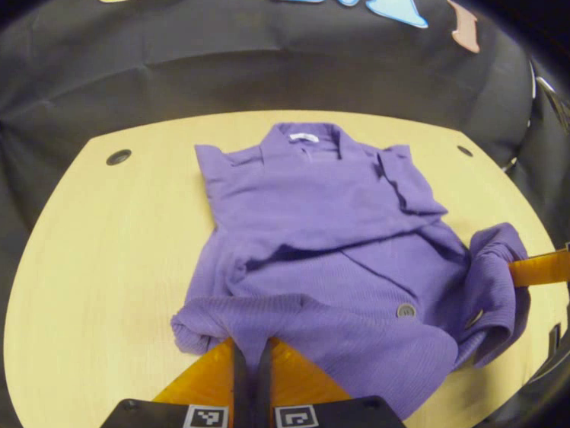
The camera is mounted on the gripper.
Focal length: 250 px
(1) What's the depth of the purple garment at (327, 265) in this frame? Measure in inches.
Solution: The purple garment at (327, 265) has a depth from the camera of 10.5 inches.
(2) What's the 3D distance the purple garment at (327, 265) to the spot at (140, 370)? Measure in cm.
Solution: The estimated distance from the spot at (140, 370) to the purple garment at (327, 265) is 24.5 centimeters.
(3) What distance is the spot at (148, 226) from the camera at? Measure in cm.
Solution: In this image, the depth of the spot at (148, 226) is roughly 29.5 centimeters.
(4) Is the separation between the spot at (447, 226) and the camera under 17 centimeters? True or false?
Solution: False.
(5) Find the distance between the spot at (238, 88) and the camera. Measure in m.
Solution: The depth of the spot at (238, 88) is 0.518 meters.
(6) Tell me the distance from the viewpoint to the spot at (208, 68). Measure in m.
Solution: From the viewpoint of this photo, the spot at (208, 68) is 0.462 meters away.
